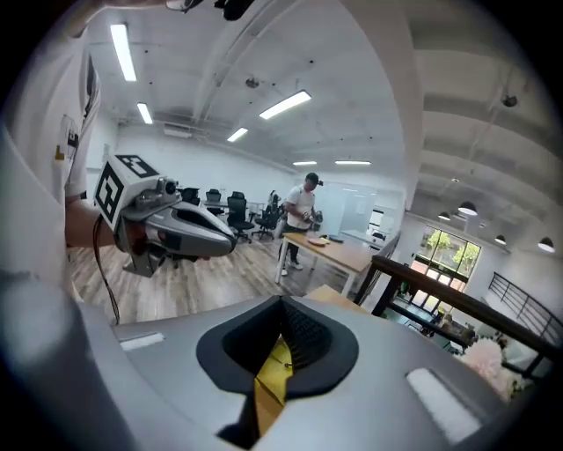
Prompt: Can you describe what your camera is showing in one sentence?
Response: A gripper is in the foreground of a bright, open office where a person in a white shirt stands by a table, with office chairs behind and a railing on the right.

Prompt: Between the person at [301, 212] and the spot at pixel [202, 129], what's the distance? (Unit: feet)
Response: 14 ft

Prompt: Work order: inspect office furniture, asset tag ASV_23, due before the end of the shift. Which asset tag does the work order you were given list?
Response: Asset tag ASV_23

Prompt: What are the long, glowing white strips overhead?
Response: They are ceiling lights.

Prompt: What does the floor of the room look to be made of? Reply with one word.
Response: Wood

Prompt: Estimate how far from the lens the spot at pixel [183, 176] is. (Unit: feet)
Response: 14 ft

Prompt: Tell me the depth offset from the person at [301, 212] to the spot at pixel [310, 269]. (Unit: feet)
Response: 2 ft

